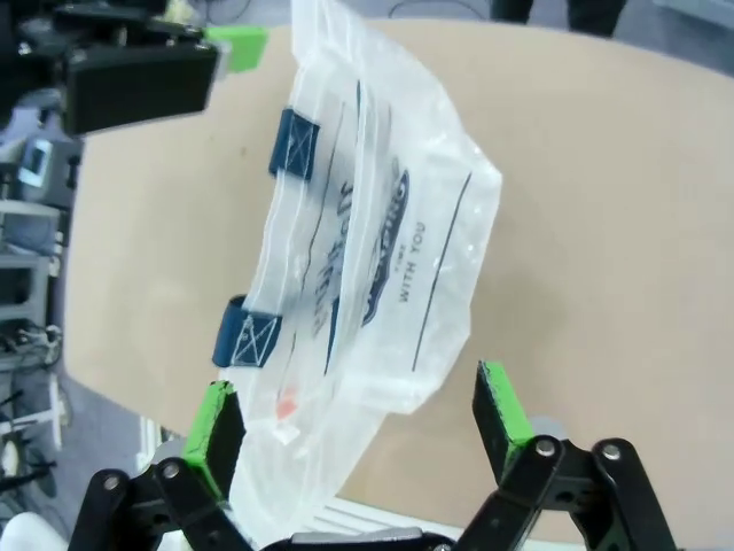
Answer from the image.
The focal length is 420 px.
The point at x=124, y=309 is at a depth of 0.568 meters.
Measured point to point, the point at x=267, y=146 and the point at x=575, y=78 are 0.380 meters apart.
The vector from the point at x=153, y=303 to the point at x=220, y=172 has a length of 0.215 meters.
Of the point at x=116, y=211 and the point at x=267, y=146, the one sitting further away is the point at x=116, y=211.
In camera coordinates, the point at x=153, y=303 has a depth of 0.551 meters.
Measured from the camera, the point at x=575, y=78 is 0.388 meters away.
